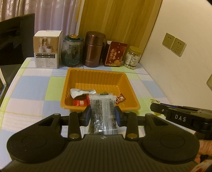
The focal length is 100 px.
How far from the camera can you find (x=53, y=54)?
0.429 m

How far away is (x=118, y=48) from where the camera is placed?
54.5 cm

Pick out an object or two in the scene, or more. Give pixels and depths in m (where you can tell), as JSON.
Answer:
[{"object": "brown canister", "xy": [93, 49], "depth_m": 0.508}, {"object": "dark glass jar", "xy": [72, 51]}, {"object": "orange plastic tray", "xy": [98, 75], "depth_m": 0.453}, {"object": "white box", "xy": [47, 49], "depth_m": 0.402}, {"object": "silver wrapper", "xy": [80, 92], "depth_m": 0.357}, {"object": "brown-red candy", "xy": [120, 99], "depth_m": 0.407}]

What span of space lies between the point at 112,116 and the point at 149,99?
405 mm

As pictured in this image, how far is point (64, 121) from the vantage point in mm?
93

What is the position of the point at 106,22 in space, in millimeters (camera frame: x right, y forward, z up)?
(20, 504, 364)

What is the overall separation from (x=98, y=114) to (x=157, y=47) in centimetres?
65.4

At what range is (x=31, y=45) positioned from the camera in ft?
2.061

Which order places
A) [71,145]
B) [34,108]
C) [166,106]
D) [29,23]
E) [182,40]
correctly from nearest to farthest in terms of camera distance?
[71,145] < [166,106] < [34,108] < [182,40] < [29,23]

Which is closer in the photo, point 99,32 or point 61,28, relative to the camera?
point 99,32

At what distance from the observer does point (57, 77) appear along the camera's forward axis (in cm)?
44.4

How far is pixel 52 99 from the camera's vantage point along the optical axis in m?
0.346

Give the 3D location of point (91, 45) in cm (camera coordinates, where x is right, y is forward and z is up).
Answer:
(-6.4, 49.0, 20.1)

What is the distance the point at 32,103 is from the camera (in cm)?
30.1

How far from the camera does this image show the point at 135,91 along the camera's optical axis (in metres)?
0.494

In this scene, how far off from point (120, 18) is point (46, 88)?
21.95 inches

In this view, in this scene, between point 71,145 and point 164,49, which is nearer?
point 71,145

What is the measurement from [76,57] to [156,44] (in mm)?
540
